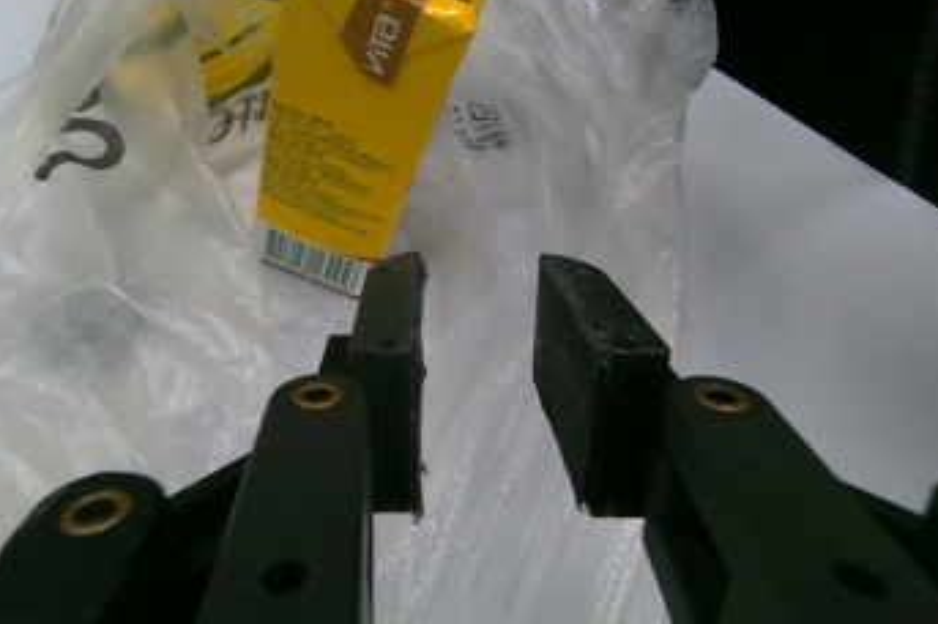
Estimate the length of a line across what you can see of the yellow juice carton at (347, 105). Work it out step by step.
Real size ≈ 3.9 cm
Edges: (271, 80), (429, 133)
Size in pixels = √((429 - 271)² + (133 - 80)²) = 167 px
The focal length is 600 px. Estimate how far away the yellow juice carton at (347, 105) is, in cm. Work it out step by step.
Distance from the camera = focal length · real size / size in pixels = 600 · 3.9 / 167 = 14.0 cm
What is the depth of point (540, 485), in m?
0.19
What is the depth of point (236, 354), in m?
0.18
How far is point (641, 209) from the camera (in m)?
0.26
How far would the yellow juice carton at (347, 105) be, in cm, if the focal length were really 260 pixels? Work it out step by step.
Distance from the camera = focal length · real size / size in pixels = 260 · 3.9 / 167 = 6.1 cm
